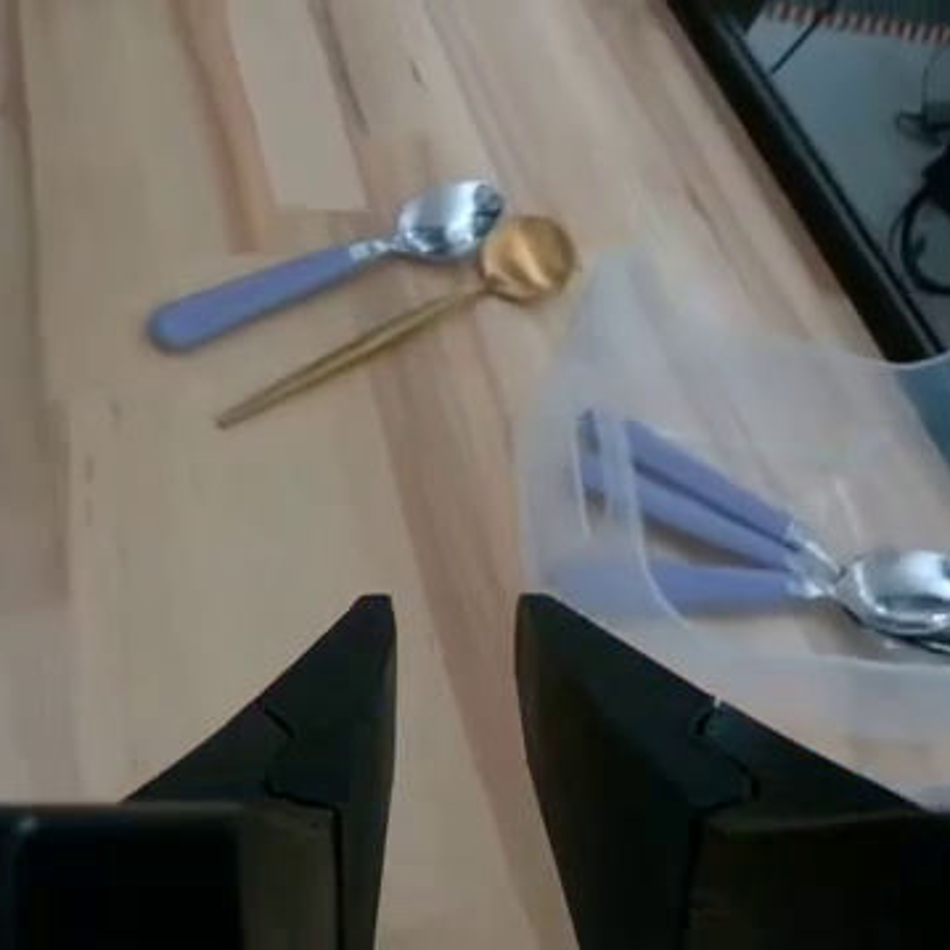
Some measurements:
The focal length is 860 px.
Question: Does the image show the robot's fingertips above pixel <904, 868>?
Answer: Yes.

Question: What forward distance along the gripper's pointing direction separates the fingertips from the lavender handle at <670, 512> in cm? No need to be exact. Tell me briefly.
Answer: 19 centimetres along the approach axis.

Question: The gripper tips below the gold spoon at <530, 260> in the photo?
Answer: Yes.

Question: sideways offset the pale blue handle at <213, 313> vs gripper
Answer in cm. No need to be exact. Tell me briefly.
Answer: Best guess: 7 centimetres to the left.

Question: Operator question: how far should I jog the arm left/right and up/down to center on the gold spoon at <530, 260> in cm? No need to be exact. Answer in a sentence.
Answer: 5 centimetres to the right and 2 centimetres up should do it.

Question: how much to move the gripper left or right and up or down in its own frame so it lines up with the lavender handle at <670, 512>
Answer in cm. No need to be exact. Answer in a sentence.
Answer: To line the gripper up with the lavender handle at <670, 512> in its own frame, it should move 9 centimetres to the right and 7 centimetres down.

